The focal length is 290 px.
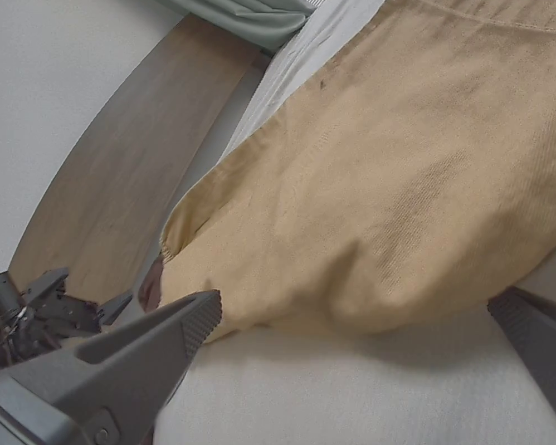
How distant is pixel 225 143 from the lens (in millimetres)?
1130

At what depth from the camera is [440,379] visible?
0.077m

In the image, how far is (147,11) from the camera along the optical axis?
3.557 feet

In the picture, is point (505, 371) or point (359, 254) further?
point (359, 254)

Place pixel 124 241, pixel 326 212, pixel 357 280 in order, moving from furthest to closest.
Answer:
pixel 124 241 → pixel 326 212 → pixel 357 280

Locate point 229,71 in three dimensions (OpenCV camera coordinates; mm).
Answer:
(-237, -639, 1164)

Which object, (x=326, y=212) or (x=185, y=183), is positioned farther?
(x=185, y=183)

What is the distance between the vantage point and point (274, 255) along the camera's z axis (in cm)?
14.3

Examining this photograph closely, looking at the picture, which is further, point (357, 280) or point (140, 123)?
point (140, 123)

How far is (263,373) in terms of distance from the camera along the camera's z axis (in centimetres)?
18.0

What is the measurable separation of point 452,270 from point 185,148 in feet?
3.604

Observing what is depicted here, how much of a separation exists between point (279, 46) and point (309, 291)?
4.160 ft

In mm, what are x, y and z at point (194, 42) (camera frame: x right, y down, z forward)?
(-408, -755, 1115)

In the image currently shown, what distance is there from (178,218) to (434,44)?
1.204 feet

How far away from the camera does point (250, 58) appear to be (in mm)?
1210

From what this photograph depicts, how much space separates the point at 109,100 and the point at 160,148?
27.5cm

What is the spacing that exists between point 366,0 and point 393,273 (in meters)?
0.414

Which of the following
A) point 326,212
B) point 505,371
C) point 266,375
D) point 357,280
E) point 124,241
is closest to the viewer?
point 505,371

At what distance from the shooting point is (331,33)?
1.404ft

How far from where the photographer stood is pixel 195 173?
3.527 feet

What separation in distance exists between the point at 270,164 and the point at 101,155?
3.002ft

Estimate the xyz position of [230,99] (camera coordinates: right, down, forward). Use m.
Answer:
(-0.215, -0.501, 1.159)

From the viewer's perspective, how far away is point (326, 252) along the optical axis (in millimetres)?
111
